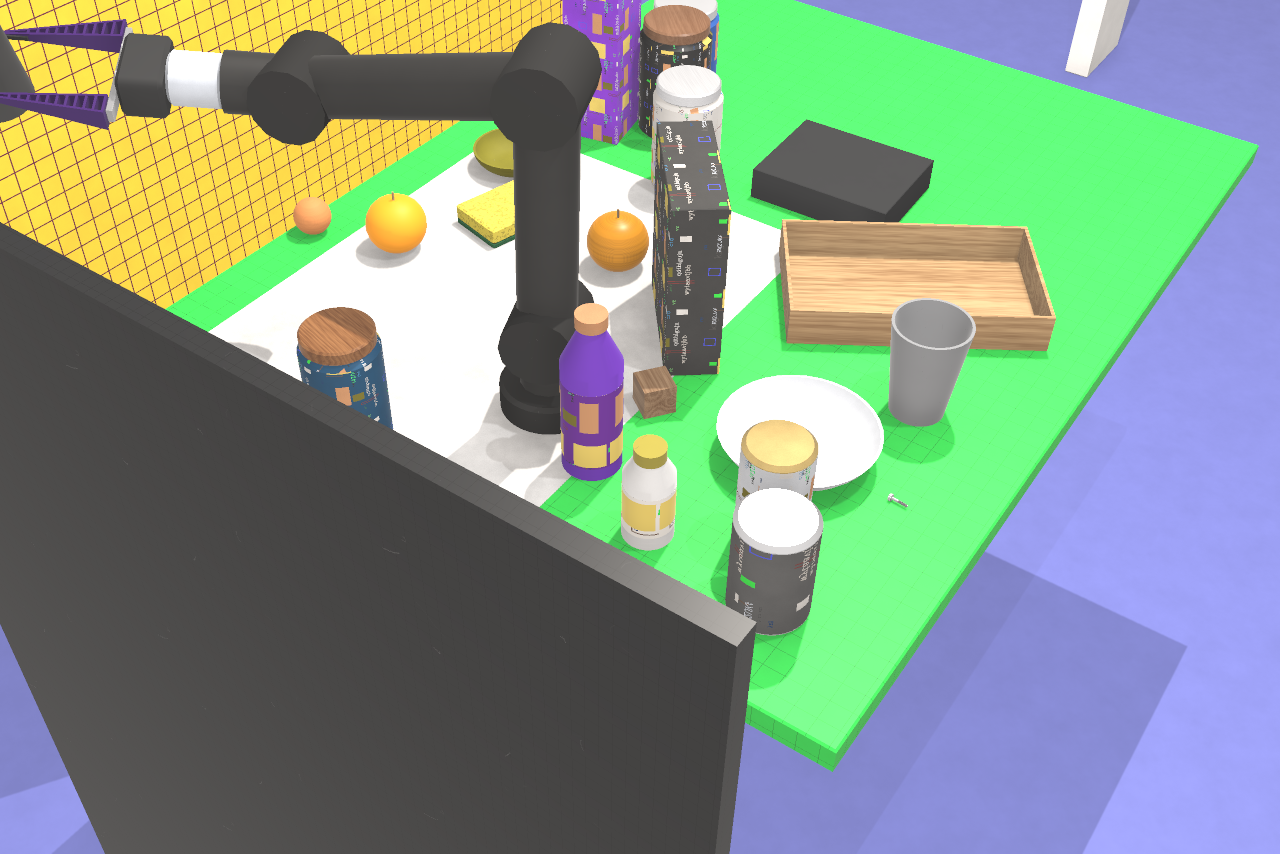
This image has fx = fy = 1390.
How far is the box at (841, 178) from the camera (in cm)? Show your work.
Physical span ≈ 18.3 cm
Edge pixels: (768, 155), (915, 202)
Span in pixels = sqrt((915 - 768)^2 + (202 - 155)^2) = 154 px
Distance = focal length * physical span / span in pixels = 1390 * 18.3 / 154 = 165.2 cm
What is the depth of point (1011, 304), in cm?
152.4
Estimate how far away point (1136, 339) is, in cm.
294.7
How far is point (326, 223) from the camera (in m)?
1.585
